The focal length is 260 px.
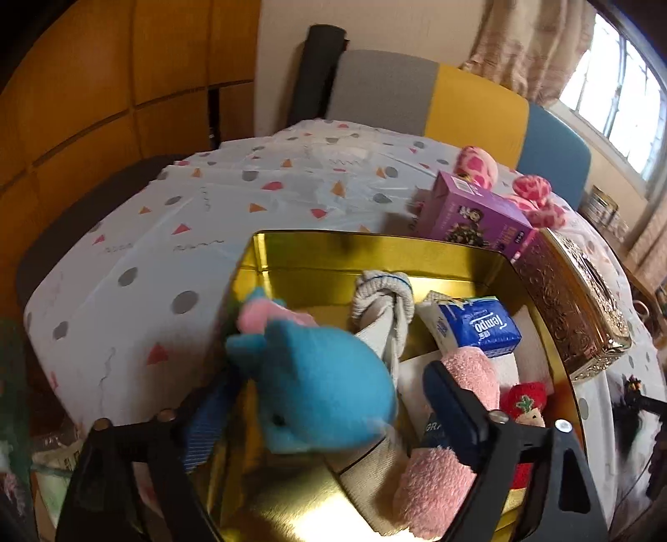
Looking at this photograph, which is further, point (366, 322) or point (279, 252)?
point (279, 252)

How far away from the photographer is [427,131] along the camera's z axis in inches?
29.24

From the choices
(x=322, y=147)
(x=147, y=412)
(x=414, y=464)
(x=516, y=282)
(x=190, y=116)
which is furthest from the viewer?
(x=190, y=116)

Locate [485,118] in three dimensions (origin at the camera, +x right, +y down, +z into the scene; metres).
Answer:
(0.553, -0.620, 0.634)

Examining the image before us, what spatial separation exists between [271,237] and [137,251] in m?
0.21

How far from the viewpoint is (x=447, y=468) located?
0.10 meters

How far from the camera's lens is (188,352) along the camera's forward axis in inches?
7.57

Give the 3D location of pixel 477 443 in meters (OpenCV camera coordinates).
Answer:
(0.047, 0.049, 0.061)

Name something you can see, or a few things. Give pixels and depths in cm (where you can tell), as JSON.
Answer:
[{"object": "ornate metal tissue box", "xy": [575, 309]}, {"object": "purple carton", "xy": [475, 213], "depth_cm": 22.1}]

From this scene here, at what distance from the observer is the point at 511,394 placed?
148 mm

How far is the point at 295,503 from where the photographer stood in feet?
0.41

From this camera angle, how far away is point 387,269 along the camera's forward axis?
0.861 ft

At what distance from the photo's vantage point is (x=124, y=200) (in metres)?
0.36

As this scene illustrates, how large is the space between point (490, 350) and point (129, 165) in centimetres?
88.4

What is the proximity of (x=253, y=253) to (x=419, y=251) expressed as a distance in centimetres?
16.3

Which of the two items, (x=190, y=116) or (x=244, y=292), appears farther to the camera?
(x=190, y=116)

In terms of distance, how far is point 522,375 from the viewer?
0.19 meters

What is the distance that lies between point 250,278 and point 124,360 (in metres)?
0.15
